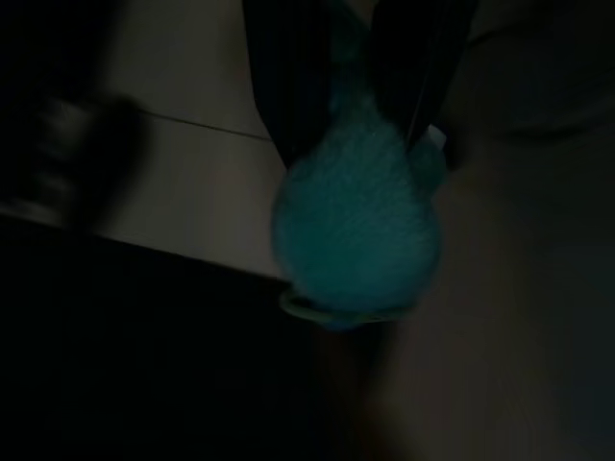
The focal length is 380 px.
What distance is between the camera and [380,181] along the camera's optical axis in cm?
7.6

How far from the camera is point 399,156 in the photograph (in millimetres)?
76

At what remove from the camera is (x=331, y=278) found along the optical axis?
0.08 meters

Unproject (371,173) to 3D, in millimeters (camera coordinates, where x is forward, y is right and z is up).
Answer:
(75, 13, 13)

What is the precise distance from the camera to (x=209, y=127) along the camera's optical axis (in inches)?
26.74

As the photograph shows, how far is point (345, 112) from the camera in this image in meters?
0.08

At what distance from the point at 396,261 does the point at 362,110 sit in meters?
0.03

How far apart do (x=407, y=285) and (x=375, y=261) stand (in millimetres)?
12

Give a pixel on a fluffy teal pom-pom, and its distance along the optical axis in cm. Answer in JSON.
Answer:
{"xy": [356, 226], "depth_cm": 7.7}

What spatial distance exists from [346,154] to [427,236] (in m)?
0.03

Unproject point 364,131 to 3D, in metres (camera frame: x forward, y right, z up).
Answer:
(0.076, 0.011, 0.021)

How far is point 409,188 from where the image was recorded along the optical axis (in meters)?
0.08

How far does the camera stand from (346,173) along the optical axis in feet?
0.25

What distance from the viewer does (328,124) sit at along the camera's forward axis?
77 mm
